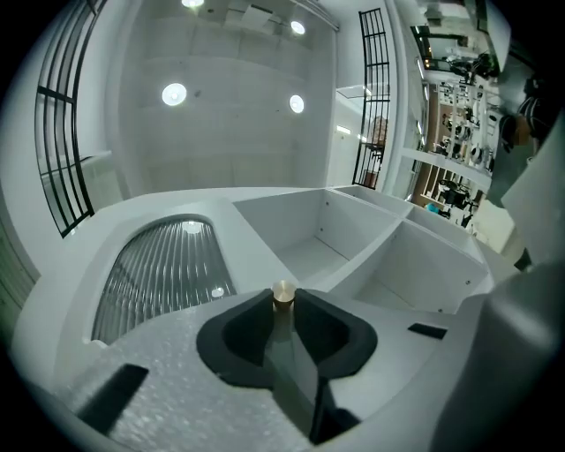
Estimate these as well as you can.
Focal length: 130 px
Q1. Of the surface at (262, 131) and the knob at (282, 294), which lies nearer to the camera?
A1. the knob at (282, 294)

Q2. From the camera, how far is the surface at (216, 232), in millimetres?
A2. roughly 196 millimetres

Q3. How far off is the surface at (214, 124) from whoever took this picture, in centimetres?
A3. roughly 297.1 centimetres

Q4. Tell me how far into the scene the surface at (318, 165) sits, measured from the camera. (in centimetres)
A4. roughly 457.9 centimetres

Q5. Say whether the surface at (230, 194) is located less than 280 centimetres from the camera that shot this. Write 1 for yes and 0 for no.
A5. 1

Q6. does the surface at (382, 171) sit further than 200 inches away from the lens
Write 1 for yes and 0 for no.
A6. 0

